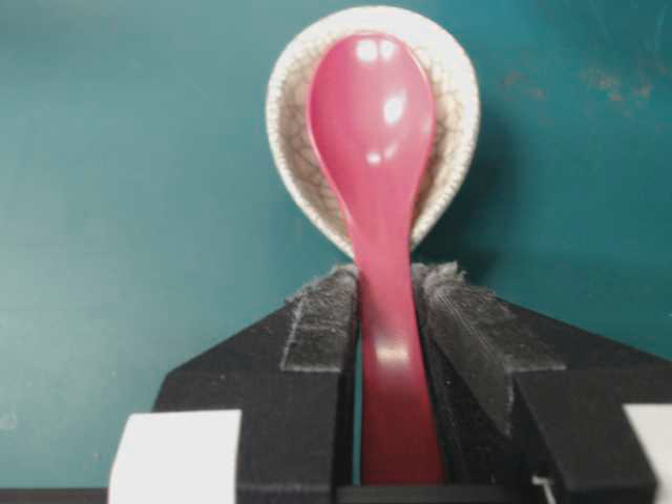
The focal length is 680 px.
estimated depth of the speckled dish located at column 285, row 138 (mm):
201
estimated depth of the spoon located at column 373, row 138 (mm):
199
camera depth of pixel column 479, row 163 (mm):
218
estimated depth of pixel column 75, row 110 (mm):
241
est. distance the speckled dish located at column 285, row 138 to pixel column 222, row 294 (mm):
50
